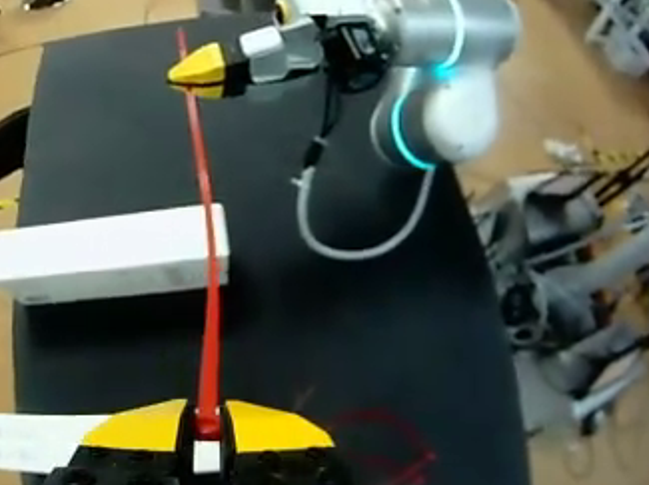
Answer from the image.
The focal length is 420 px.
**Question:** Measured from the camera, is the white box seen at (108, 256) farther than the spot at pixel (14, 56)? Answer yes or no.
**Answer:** No.

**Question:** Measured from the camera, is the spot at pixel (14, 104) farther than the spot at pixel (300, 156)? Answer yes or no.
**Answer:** Yes.

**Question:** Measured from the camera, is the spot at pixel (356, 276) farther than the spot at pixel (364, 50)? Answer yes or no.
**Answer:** Yes.

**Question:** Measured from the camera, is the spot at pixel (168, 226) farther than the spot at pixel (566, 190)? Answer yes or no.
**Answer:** No.

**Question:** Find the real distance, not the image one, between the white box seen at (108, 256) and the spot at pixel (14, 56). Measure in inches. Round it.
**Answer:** 75

